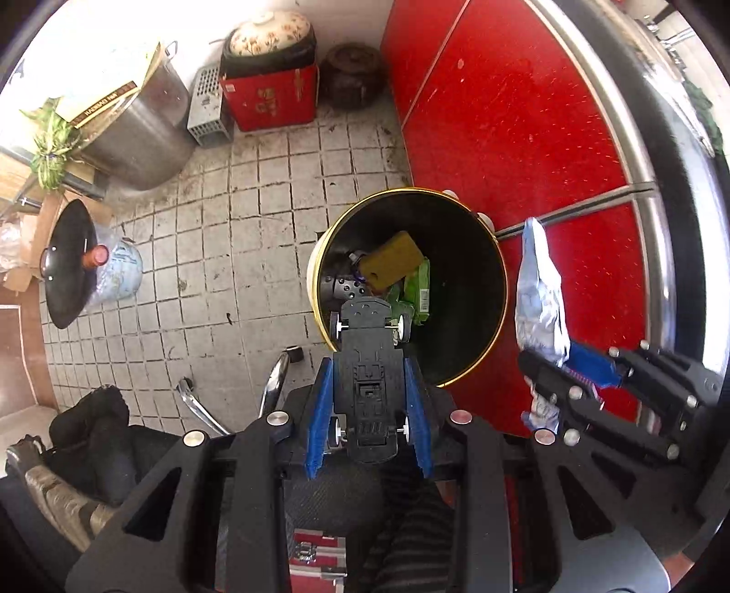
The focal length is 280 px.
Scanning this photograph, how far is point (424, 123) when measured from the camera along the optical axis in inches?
20.98

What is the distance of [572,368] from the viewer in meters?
0.126

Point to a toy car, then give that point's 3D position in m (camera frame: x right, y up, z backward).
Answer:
[367,365], at (0.001, -0.029, -0.116)

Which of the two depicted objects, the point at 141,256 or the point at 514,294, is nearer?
the point at 514,294

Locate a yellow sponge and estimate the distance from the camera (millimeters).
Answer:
(393,262), 451 millimeters

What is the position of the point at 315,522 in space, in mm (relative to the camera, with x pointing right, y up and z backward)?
(-66, -291, -272)

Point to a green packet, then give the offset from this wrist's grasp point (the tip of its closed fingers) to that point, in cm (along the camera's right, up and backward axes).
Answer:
(418, 292), offset (9.0, 4.3, -35.1)

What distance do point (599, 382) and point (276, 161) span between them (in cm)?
88.7

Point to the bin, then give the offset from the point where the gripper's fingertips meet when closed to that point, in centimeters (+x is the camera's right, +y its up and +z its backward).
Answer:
(495, 292), offset (16.7, 4.1, -20.4)

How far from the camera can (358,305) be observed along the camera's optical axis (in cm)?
12.6

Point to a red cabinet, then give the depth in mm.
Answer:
(525, 128), 250 mm

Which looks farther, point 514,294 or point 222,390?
point 222,390

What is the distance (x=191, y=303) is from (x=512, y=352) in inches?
31.97

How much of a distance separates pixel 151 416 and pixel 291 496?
76.8cm

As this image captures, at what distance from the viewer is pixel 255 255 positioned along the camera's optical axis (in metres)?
0.744

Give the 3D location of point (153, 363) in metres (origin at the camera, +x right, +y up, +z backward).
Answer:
(-0.684, -0.212, -0.690)

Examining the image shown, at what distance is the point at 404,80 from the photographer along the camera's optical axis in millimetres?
564

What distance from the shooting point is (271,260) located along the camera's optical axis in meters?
0.750

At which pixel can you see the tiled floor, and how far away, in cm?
(219, 274), 72.8 cm

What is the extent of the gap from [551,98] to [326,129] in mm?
737

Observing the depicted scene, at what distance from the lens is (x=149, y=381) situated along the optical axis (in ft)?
2.251

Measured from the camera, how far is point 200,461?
5.6cm

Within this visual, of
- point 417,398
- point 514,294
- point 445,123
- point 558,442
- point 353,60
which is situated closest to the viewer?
point 558,442
